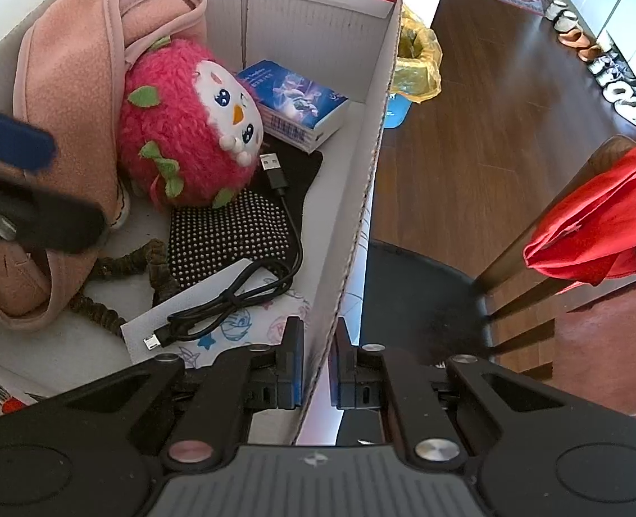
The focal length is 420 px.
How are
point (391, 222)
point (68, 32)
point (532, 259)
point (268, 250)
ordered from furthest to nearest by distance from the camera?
point (391, 222) > point (532, 259) > point (268, 250) > point (68, 32)

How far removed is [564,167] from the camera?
4.339 feet

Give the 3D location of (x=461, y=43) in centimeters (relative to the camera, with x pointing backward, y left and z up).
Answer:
(-157.3, -62.8, 92.0)

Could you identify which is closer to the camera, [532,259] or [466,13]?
[532,259]

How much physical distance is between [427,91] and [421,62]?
0.275 ft

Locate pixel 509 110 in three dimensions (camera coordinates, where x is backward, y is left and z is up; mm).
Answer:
(-1411, -735, 550)

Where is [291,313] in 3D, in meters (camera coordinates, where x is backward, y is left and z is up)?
(-0.221, 0.014, -0.029)

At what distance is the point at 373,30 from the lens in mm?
241

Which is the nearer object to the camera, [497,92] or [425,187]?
[425,187]

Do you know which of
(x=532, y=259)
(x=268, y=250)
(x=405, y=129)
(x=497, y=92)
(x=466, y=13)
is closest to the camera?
(x=268, y=250)

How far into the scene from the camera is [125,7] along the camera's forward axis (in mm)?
173

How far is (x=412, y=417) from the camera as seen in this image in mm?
67

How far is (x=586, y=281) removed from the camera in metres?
0.39

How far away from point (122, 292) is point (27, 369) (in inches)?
2.99

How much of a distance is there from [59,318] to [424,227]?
1.02 metres

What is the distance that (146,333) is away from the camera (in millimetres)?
186

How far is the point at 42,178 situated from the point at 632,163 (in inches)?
17.83

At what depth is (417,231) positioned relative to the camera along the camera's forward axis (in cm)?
111.7

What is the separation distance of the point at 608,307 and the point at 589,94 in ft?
5.95

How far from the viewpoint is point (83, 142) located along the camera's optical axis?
16.6cm

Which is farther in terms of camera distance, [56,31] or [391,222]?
[391,222]

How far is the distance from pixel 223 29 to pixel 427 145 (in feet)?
3.60

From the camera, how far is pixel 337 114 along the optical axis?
0.868 feet
